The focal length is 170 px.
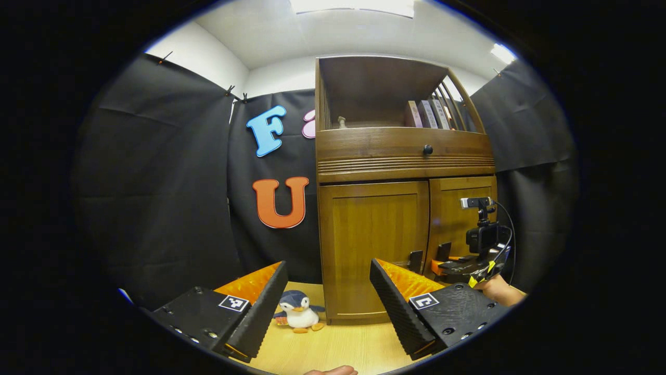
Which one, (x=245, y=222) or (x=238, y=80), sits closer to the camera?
(x=245, y=222)

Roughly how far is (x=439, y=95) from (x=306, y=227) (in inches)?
39.84

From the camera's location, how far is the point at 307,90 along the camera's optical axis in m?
0.89

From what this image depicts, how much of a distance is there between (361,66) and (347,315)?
0.99 metres

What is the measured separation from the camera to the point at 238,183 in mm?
788

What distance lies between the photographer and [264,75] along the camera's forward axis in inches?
46.86

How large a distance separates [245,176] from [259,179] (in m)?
0.09

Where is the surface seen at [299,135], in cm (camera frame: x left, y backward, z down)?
(17.2, -84.7, -33.2)

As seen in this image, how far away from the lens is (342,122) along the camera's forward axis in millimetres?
696

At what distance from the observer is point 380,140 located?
36.9 cm

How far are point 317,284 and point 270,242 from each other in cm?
37.4

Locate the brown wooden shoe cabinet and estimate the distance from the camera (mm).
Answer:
[403,172], 357 mm

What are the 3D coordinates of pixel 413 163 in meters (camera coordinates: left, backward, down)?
(-0.193, -0.356, -0.068)

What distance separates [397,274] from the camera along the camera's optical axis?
0.356 feet

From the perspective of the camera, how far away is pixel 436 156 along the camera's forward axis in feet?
1.15

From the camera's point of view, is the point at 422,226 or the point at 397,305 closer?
the point at 397,305

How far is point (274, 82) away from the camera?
114.7cm

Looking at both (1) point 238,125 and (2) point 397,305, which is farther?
(1) point 238,125
